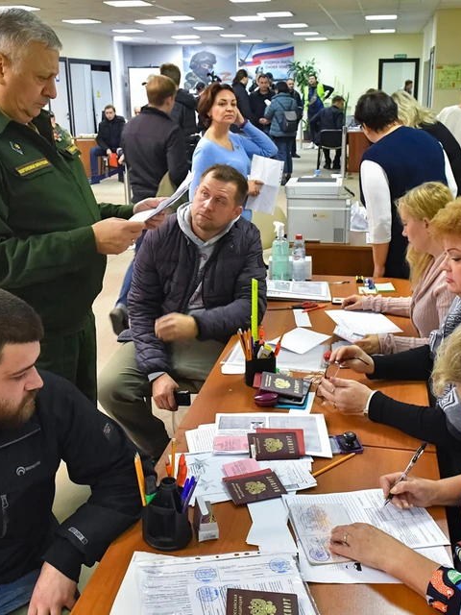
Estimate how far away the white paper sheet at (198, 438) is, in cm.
171.3
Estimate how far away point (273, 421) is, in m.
1.79
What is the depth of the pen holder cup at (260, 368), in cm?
202.1
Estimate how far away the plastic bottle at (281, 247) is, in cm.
326.8
